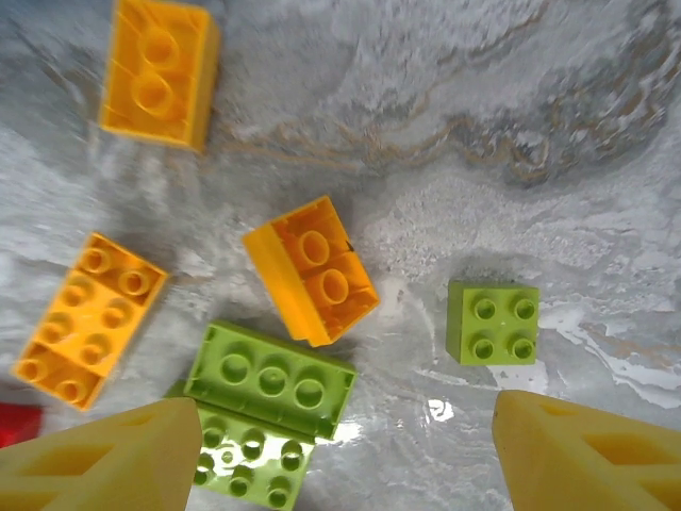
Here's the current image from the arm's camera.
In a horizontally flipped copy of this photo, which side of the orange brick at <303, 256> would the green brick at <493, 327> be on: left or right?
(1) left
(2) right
(1) left

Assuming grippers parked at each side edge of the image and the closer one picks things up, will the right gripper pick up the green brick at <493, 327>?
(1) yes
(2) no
(1) yes

